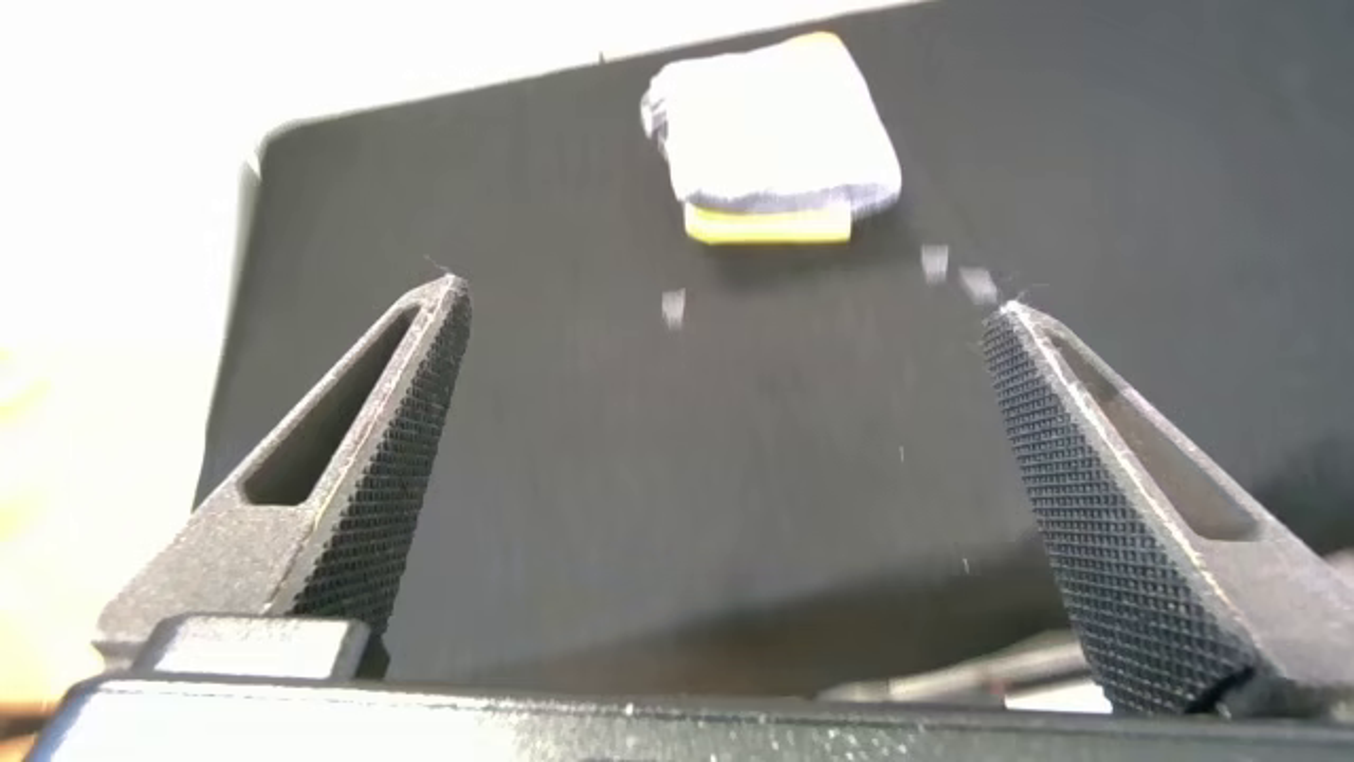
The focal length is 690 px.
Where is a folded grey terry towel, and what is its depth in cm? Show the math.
Location: (766, 130)
Endpoints: (670, 171), (883, 125)
Apparent span = √((883 − 670)² + (171 − 125)²) = 218 px
Real span ≈ 18.1 cm
Depth = focal length × real span ÷ apparent span = 690 × 18.1 ÷ 218 = 57.3 cm
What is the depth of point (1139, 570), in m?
0.079
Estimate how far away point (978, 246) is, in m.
0.554
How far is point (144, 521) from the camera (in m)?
0.448
